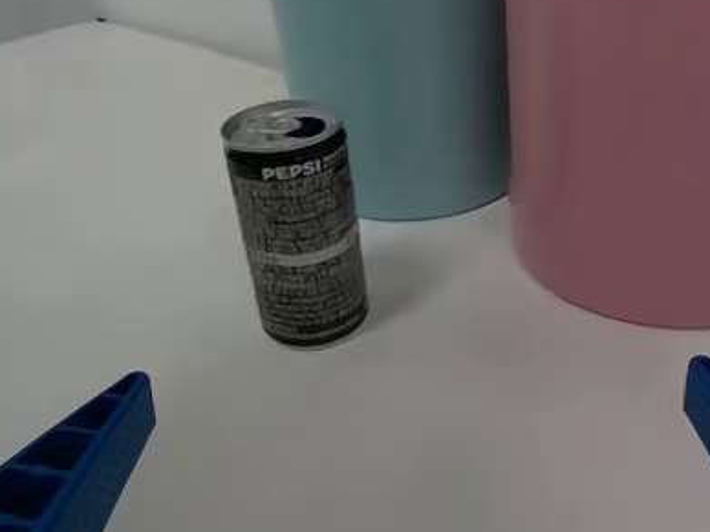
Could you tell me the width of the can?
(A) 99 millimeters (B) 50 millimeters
(B) 50 millimeters
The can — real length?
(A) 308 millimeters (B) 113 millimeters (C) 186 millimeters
(B) 113 millimeters
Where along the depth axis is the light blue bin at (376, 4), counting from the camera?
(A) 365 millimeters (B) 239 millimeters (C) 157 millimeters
(A) 365 millimeters
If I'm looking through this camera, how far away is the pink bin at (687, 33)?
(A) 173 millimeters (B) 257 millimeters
(B) 257 millimeters
